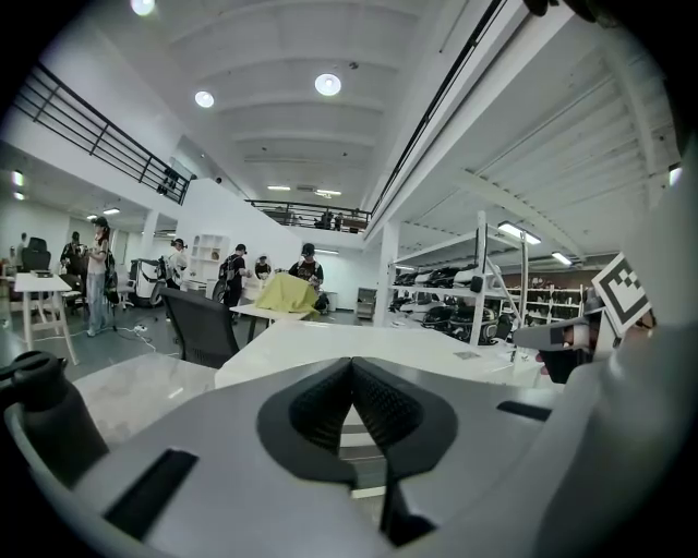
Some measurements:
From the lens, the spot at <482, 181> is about 1.55 m away.
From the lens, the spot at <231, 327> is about 0.61 m away.
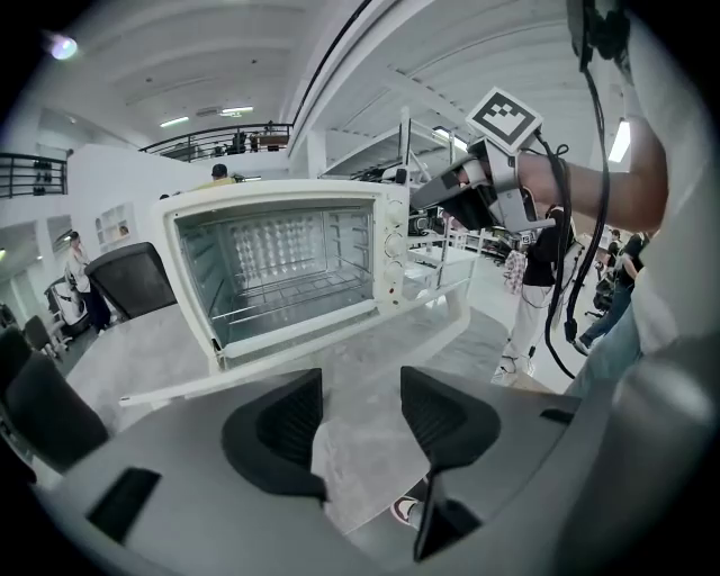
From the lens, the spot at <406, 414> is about 0.08 m away.
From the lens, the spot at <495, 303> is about 2.42 m away.
